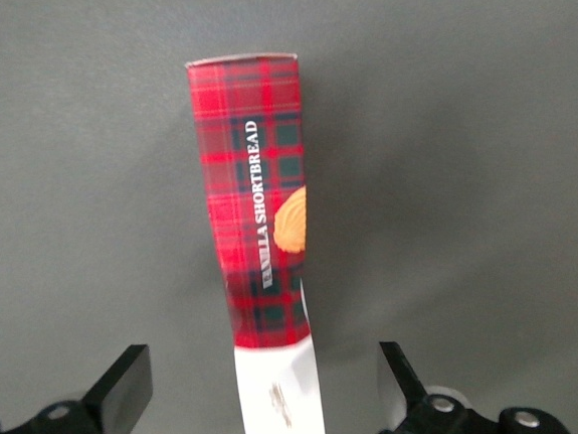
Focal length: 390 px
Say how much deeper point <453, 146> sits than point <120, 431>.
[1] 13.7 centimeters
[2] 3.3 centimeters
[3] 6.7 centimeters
[1] 13.7 centimeters
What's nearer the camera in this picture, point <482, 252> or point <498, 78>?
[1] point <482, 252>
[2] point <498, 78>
[2] point <498, 78>
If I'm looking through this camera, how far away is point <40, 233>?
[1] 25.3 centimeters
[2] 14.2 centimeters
[1] 25.3 centimeters
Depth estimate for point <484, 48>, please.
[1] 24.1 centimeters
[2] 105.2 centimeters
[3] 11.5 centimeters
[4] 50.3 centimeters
[1] 24.1 centimeters
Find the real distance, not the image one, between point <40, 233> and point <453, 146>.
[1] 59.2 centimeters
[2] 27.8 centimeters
[2] 27.8 centimeters
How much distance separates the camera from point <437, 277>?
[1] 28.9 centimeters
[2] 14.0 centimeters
[1] 28.9 centimeters
